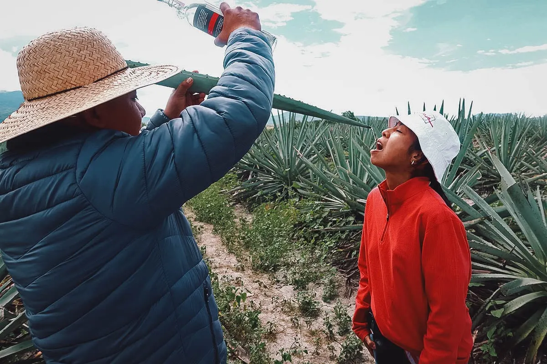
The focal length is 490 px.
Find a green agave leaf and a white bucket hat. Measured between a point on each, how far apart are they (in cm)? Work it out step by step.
Green agave leaf: pixel (278, 99), depth ≈ 140.2 cm
White bucket hat: pixel (432, 138), depth ≈ 151.3 cm
Gap in the image plane ≈ 49.0 cm
Depth gap = 151.3 − 140.2 = 11.1 cm
Straight-line distance = √(gap in the image plane² + depth gap²) = √(49.0² + 11.1²) = 50.2 cm
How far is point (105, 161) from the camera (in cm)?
104.5
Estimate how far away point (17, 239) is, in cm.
109.8
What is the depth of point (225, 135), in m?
1.044
